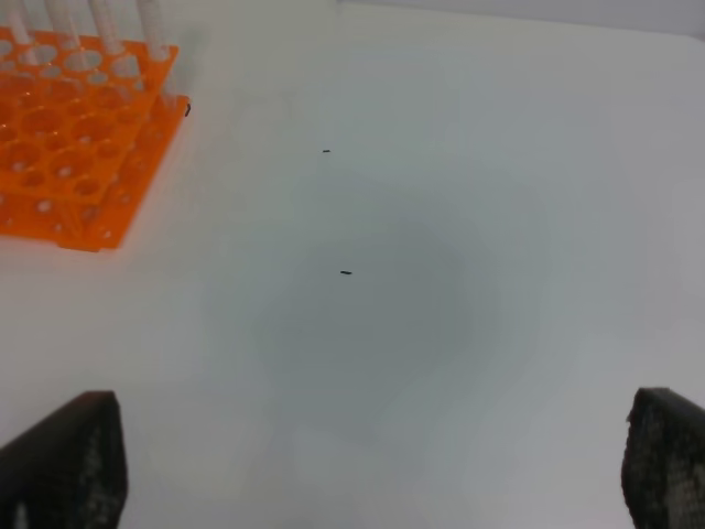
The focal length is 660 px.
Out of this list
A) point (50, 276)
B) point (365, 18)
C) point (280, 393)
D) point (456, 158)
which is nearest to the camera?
point (280, 393)

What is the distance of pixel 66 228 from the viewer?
0.439 metres

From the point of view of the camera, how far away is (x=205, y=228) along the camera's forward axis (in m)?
0.463

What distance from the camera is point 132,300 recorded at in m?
0.425

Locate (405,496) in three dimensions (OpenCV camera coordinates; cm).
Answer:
(2.9, 11.8, 34.6)

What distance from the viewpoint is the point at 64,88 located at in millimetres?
462

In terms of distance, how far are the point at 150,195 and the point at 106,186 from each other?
0.203 feet

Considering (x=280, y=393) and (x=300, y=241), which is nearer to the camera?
(x=280, y=393)

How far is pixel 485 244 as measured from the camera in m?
0.453

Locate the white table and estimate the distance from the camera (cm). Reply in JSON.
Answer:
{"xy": [463, 165], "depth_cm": 50.2}

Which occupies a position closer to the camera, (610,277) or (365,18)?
(610,277)

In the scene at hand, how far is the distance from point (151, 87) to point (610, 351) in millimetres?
353

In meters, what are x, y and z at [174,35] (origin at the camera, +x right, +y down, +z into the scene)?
(-0.161, -0.214, 0.614)

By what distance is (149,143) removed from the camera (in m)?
0.482

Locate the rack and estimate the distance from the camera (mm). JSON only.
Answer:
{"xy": [77, 144], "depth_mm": 436}

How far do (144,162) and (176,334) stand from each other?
0.141m

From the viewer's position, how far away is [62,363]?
1.299 feet

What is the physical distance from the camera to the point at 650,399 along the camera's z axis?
0.372ft

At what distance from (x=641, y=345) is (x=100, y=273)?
343mm
